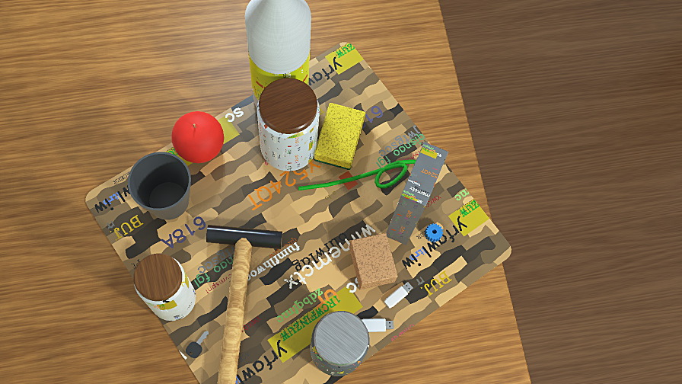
dist the sponge seen at <339, 136> to the key seen at <196, 347> - 38 cm
dist the surface at <164, 72> to the jar seen at <164, 286> - 41 cm
dist the surface at <160, 282> to the surface at <241, 87> - 39 cm
dist the surface at <132, 27> to the surface at <253, 228> - 41 cm
dist the surface at <240, 265> to the surface at <262, 88> - 26 cm
